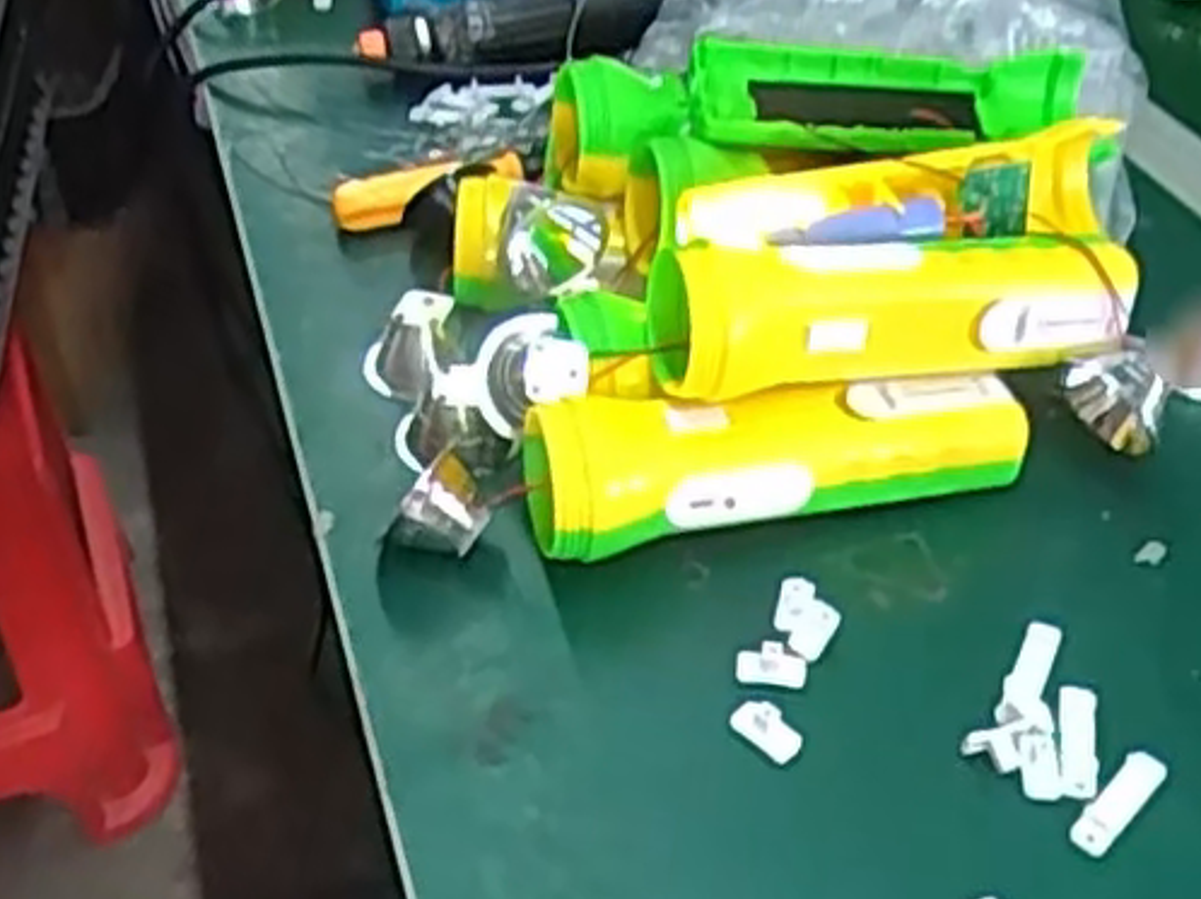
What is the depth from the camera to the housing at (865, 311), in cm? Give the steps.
Edge pixels: (657, 338), (1127, 329)
Actual size parallel to the image plane ~ 15.4 cm
Apparent size = sqrt((1127 - 657)**2 + (338 - 329)**2) = 470 px
Focal length ~ 1470 px
Depth = focal length * actual size / apparent size = 1470 * 15.4 / 470 = 48.2 cm
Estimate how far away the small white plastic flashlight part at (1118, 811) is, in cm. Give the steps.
Edge pixels: (1155, 757), (1078, 850)
Actual size parallel to the image plane ~ 3.3 cm
Apparent size = sqrt((1155 - 1078)**2 + (850 - 757)**2) = 121 px
Depth = focal length * actual size / apparent size = 1470 * 3.3 / 121 = 40.1 cm
